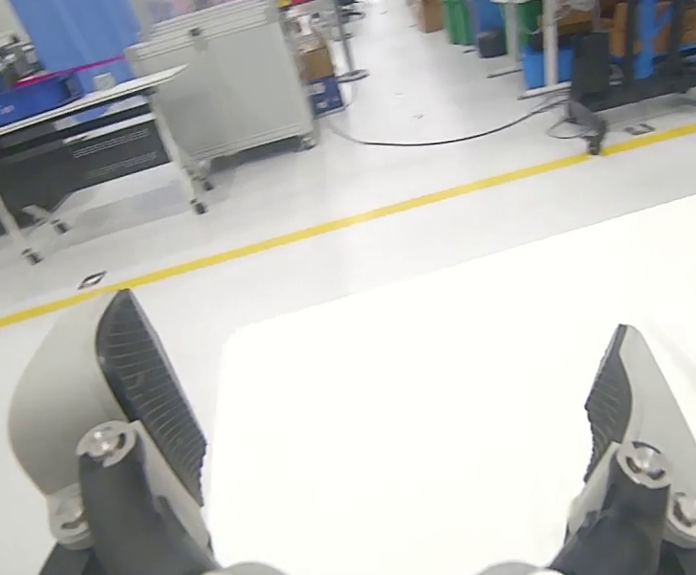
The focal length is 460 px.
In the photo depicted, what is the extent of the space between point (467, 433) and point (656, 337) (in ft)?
0.659

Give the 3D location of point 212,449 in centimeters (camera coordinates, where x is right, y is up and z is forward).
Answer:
(-12.7, -15.2, 43.4)

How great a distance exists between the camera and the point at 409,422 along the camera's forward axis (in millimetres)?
398

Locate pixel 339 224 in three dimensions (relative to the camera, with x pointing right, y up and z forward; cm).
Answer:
(-3.5, 29.3, 216.4)

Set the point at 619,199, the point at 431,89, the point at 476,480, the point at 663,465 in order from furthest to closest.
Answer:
the point at 431,89 → the point at 619,199 → the point at 476,480 → the point at 663,465

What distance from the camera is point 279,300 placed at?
5.951 ft

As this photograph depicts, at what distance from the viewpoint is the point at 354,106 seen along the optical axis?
3590 millimetres

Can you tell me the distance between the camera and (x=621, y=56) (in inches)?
91.90

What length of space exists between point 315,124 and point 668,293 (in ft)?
10.884

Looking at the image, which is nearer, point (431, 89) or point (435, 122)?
point (435, 122)

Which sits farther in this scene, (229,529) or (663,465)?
(229,529)

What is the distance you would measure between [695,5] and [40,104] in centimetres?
349.2

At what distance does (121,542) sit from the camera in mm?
71

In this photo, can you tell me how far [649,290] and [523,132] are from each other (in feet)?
7.446

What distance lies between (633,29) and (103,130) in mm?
2804

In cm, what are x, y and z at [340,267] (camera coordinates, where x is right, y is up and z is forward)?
(-2.7, 8.1, 187.8)

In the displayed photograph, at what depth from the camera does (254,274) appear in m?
2.009

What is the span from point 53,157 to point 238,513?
9.495 feet

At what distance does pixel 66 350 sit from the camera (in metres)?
0.093

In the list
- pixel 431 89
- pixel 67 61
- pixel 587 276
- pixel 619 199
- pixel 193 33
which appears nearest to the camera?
pixel 587 276

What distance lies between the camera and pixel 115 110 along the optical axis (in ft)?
8.643

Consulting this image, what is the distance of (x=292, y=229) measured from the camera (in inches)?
88.47

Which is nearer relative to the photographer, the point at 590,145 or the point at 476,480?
the point at 476,480
